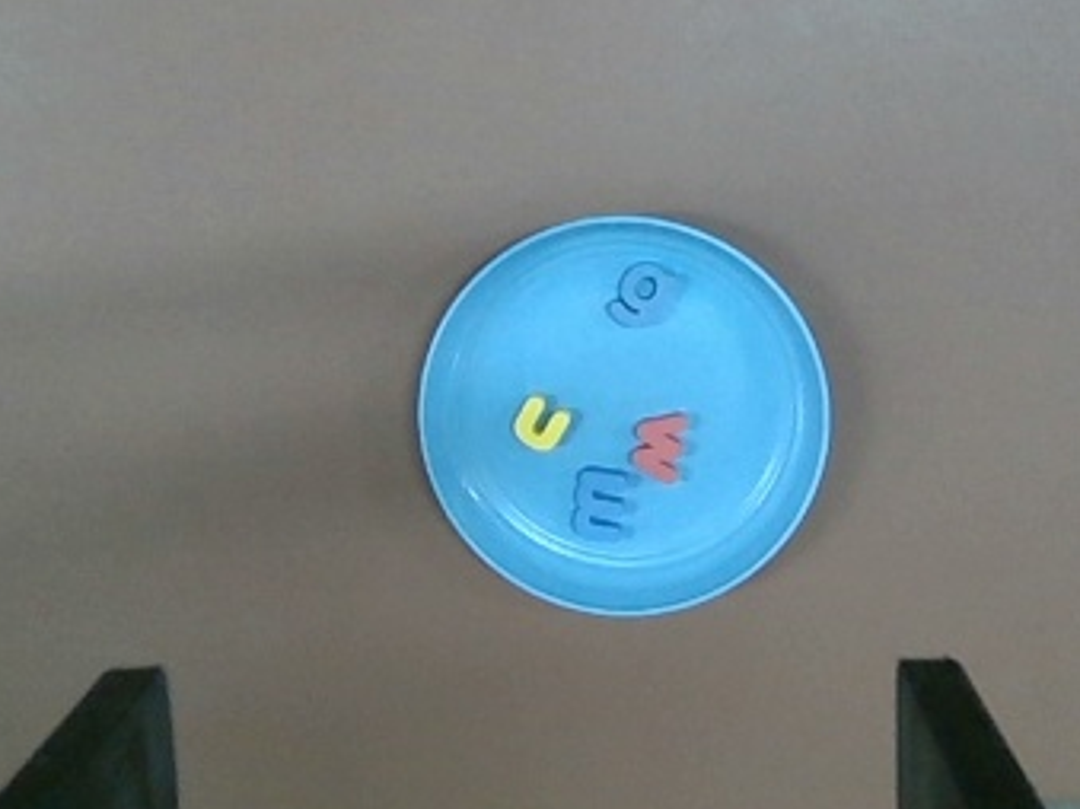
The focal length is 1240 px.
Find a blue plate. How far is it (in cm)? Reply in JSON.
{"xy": [622, 383], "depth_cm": 61.1}
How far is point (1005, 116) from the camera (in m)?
0.59
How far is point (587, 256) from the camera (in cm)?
60.1
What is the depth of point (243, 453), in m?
0.63
